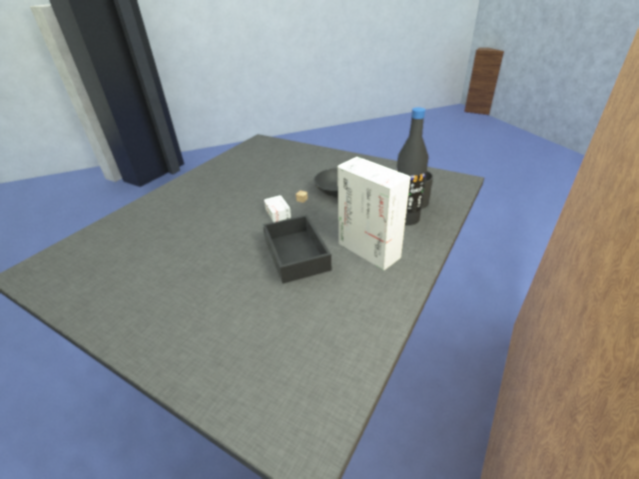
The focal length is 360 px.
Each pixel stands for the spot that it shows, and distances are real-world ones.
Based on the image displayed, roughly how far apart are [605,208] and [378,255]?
42.3cm

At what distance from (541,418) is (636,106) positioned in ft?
1.800

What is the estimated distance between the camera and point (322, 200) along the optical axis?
44.12 inches

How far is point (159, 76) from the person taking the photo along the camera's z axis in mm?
2439

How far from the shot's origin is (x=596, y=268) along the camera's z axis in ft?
1.795

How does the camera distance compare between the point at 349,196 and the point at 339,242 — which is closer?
the point at 349,196

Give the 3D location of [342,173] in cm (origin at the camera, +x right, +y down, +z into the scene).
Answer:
(5.2, -14.7, 80.7)

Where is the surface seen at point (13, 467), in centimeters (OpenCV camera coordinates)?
(-93.4, 69.7, 111.1)

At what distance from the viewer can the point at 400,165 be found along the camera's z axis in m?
0.906

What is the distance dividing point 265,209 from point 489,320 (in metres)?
1.029

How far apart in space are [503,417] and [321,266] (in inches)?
25.47

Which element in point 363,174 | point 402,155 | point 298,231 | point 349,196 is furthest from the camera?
point 298,231

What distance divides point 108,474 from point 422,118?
1.332m

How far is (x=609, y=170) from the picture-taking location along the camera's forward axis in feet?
2.192

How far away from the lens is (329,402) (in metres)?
0.600

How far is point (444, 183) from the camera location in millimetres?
1172

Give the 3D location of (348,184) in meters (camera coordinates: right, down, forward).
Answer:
(0.065, -0.123, 0.808)

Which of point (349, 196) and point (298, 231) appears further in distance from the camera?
point (298, 231)

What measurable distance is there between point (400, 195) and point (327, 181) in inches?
18.12

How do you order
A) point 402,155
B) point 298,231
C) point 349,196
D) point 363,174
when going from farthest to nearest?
point 298,231 → point 402,155 → point 349,196 → point 363,174

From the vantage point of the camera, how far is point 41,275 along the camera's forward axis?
891 millimetres

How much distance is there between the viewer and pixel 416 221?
0.993 meters

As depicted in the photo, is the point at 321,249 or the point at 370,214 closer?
the point at 370,214
